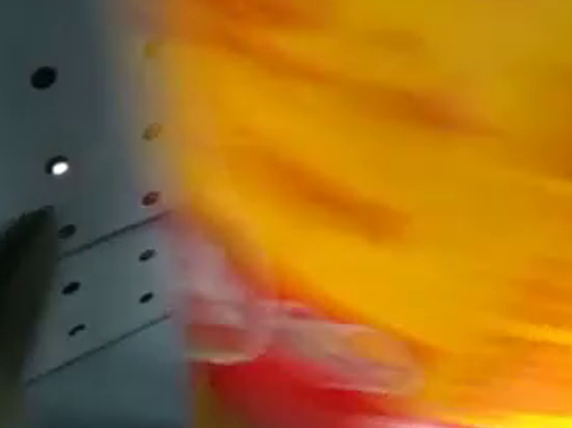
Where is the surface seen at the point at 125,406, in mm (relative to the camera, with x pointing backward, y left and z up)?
(-208, 50, -60)

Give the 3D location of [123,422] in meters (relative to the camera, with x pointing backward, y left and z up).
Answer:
(-0.205, 0.050, -0.064)

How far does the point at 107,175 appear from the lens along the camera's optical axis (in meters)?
0.164

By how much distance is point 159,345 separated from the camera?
0.741ft

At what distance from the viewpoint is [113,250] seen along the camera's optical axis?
0.610 feet

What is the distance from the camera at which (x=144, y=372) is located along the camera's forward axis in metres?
0.217

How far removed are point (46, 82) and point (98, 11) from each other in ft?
0.056

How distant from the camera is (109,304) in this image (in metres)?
0.204

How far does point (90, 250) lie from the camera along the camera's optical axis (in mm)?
180

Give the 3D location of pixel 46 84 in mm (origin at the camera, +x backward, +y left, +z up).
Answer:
(-135, 47, 25)

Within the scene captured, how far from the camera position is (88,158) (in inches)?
6.16

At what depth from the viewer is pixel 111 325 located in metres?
0.213

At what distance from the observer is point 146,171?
173 mm
